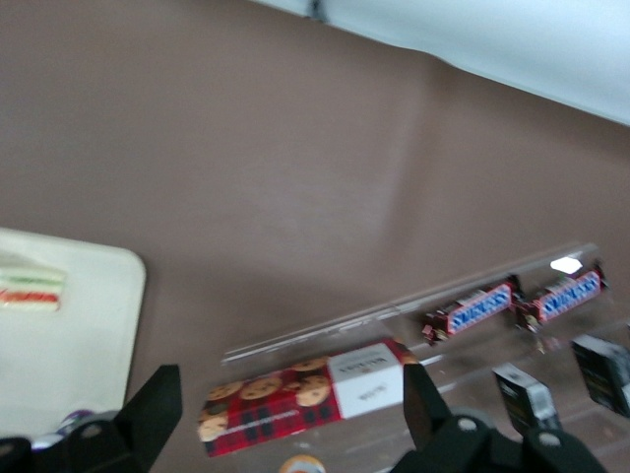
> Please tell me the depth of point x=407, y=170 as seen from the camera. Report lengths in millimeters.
512
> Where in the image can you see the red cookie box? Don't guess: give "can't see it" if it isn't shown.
x=304, y=403
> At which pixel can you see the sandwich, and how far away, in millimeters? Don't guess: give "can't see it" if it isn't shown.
x=31, y=285, 471 mm
